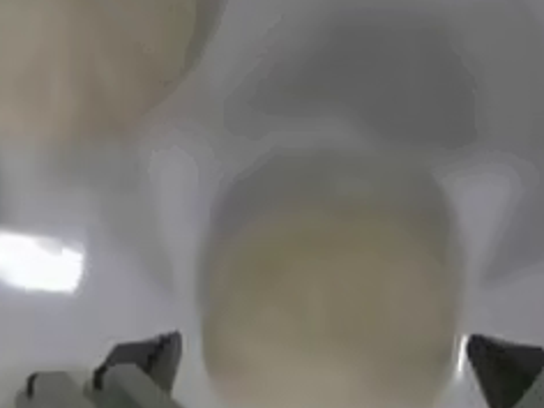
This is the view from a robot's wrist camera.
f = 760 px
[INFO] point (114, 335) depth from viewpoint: 24.8 centimeters.
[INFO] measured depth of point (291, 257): 24.7 centimeters.
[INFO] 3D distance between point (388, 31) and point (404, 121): 3.0 centimeters.
